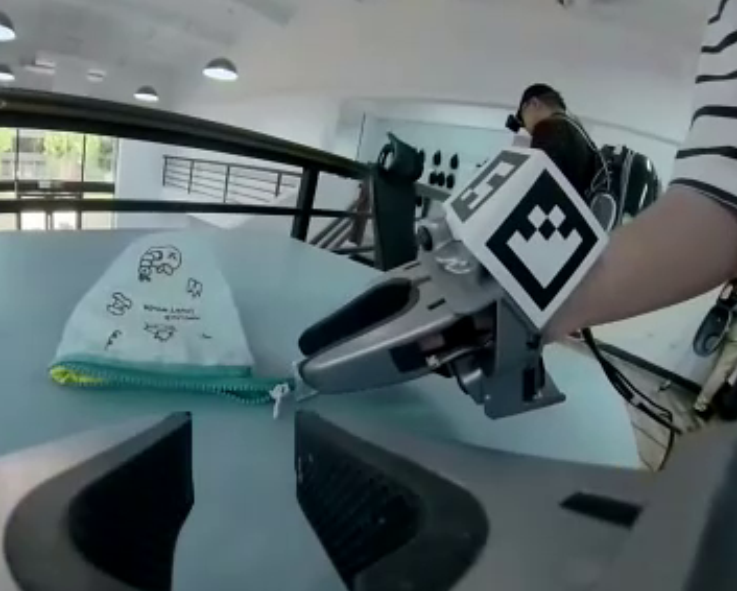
Operator: With the teal zipper @ (170, 383) as zero, what's the depth of point (374, 74)? (in feet)
Robot: 13.1 feet
Operator: Between point (487, 282) and point (341, 132), what's closest to the camera?
Robot: Point (487, 282)
Operator: Please tell me whether point (293, 30) or point (433, 299) is farther from the camera.
Robot: Point (293, 30)
Operator: Guess how far point (324, 362) is from the lens. (in feet)
Robot: 0.7 feet
Operator: Give me the range from the camera to point (466, 15). (in feet)
Robot: 11.4 feet
Operator: Estimate the distance that separates point (433, 299) and the teal zipper @ (170, 383). (in feet)
Robot: 0.6 feet
Operator: How distant is point (487, 282) from point (324, 362)? (in feet)
Robot: 0.4 feet
